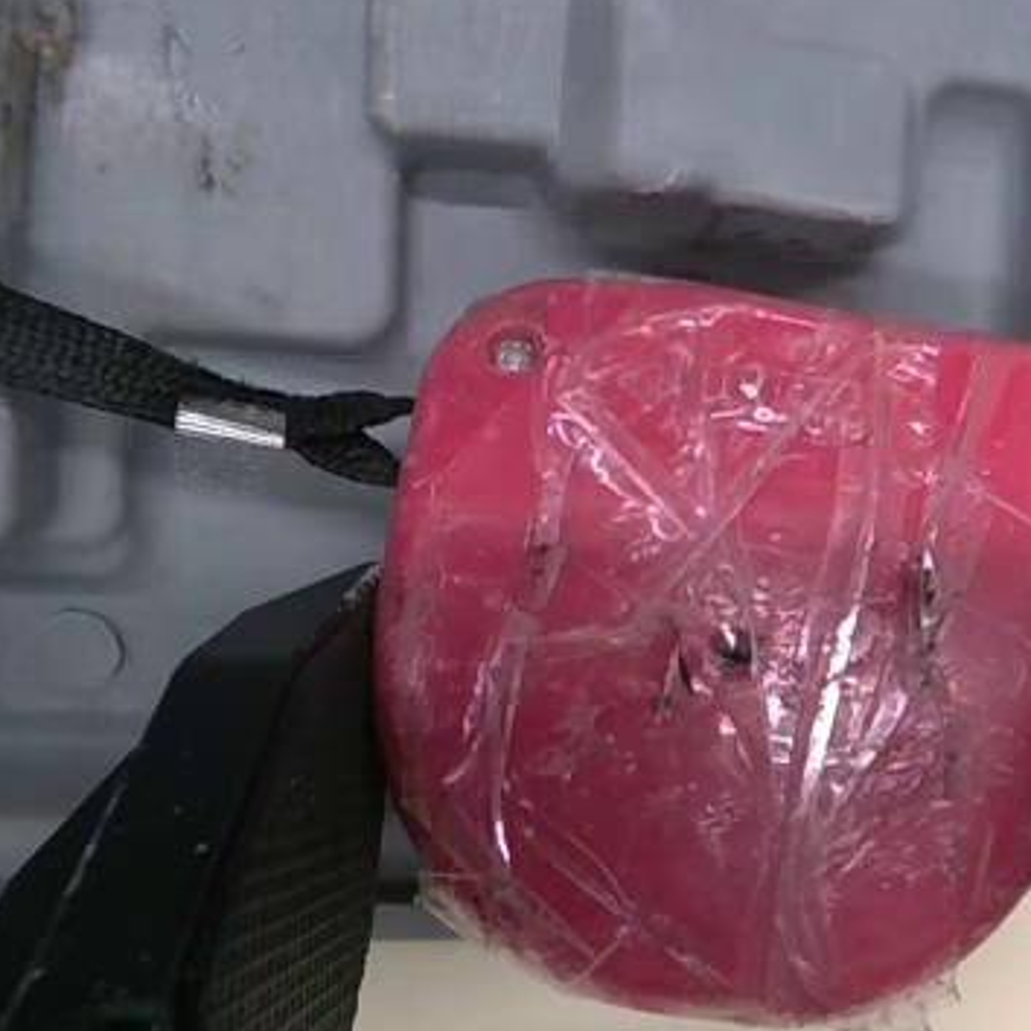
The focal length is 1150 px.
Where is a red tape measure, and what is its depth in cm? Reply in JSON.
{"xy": [729, 685], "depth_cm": 8.4}
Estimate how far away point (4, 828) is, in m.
0.098
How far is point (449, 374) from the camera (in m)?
0.088
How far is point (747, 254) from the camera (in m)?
0.110
